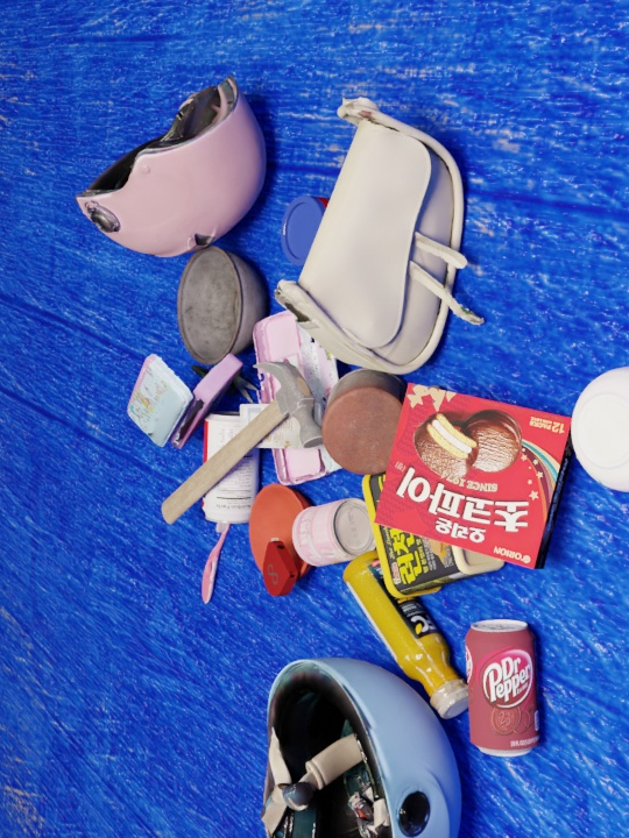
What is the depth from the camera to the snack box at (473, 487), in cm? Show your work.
Opposite edges: (389, 454), (557, 494)
Actual span parallel to the image plane: about 15.5 cm
Apparent span = sqrt((557 - 389)^2 + (494 - 454)^2) = 173 px
Focal length: about 1070 px
Depth = focal length * actual span / apparent span = 1070 * 15.5 / 173 = 95.9 cm
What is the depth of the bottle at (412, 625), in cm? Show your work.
Opposite edges: (357, 556), (463, 712)
Actual span parallel to the image plane: about 19.3 cm
Apparent span = sqrt((463 - 357)^2 + (712 - 556)^2) = 189 px
Depth = focal length * actual span / apparent span = 1070 * 19.3 / 189 = 109.3 cm
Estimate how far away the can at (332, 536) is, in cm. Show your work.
Opposite edges: (292, 542), (371, 525)
Actual span parallel to the image plane: about 8.9 cm
Apparent span = sqrt((371 - 292)^2 + (542 - 525)^2) = 81 px
Depth = focal length * actual span / apparent span = 1070 * 8.9 / 81 = 117.6 cm
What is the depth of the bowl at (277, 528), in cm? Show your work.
Opposite edges: (279, 484), (279, 594)
Actual span parallel to the image plane: about 13.1 cm
Apparent span = 594 - 484 = 110 px
Depth = focal length * actual span / apparent span = 1070 * 13.1 / 110 = 127.4 cm
